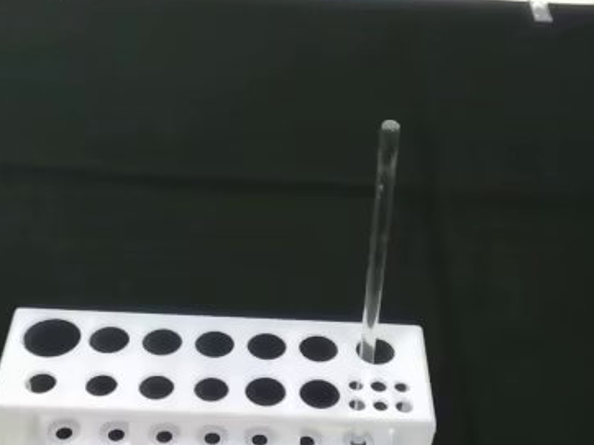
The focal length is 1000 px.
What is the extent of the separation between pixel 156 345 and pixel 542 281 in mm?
317

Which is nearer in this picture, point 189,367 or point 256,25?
point 189,367

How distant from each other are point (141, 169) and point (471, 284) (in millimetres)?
277

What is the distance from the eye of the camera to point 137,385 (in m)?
0.517

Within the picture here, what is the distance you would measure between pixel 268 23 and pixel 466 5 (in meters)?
0.215

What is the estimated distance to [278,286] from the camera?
712 mm

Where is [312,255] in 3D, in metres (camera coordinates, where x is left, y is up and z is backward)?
(-0.012, -0.024, -0.740)

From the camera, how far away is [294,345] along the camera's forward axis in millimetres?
548

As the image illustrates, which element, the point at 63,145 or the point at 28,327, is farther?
the point at 63,145

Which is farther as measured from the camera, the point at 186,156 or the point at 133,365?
the point at 186,156

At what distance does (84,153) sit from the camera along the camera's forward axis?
0.814 m

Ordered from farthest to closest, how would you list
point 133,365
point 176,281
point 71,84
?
point 71,84 > point 176,281 > point 133,365

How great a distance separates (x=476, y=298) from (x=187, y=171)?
0.253 m

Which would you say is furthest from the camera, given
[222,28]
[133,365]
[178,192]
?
[222,28]

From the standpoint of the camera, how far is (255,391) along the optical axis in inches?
21.04

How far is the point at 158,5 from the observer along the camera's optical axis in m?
1.008

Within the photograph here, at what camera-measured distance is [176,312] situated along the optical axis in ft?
2.248

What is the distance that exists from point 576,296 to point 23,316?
394 mm

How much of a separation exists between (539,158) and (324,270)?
0.794 feet

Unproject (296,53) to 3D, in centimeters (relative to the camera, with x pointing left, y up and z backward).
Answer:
(0.1, 16.1, -95.8)

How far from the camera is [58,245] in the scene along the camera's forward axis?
2.389 feet

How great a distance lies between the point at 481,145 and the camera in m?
0.864

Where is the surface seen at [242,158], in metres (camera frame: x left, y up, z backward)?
(0.045, 0.053, -0.825)
